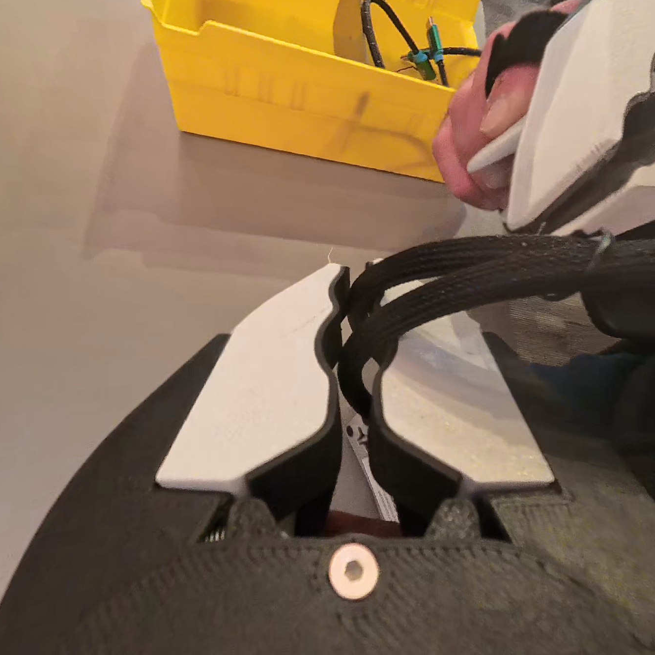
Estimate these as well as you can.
viewer distance to the grey table located at (12, 183)	0.274 meters
the spot at pixel (555, 304) camera depth	1.340 meters
camera depth of the spot at pixel (398, 380)	0.081 meters
Distance (the spot at pixel (289, 57), the spot at pixel (597, 496))	0.281 meters
